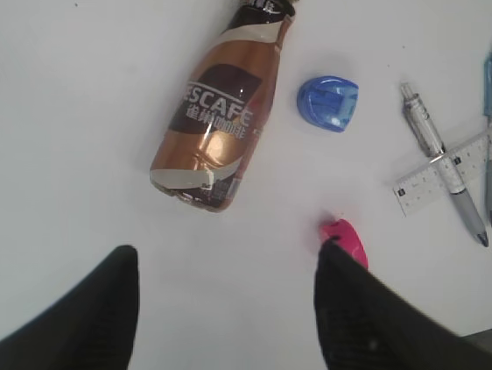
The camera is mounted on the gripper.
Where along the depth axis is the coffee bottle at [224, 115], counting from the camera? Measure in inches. Approximately 9.9 inches
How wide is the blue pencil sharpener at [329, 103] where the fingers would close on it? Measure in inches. Approximately 1.7 inches
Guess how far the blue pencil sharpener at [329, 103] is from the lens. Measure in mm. Approximately 302 millimetres
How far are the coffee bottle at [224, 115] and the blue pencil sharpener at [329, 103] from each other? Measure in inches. Approximately 3.6 inches
